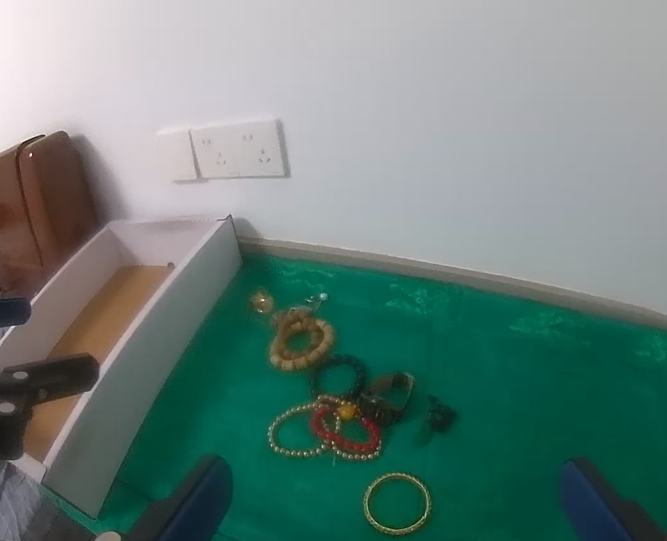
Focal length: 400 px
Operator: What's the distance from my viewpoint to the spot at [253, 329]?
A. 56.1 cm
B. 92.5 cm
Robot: A
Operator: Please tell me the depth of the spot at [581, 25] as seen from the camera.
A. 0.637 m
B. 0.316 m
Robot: B
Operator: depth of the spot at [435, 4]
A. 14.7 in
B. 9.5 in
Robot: A
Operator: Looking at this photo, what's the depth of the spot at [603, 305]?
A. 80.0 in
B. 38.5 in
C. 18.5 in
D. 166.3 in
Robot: C
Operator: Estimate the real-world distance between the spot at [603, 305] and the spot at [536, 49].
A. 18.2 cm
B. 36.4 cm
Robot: B
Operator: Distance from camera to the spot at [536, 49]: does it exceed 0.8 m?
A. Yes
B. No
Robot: B
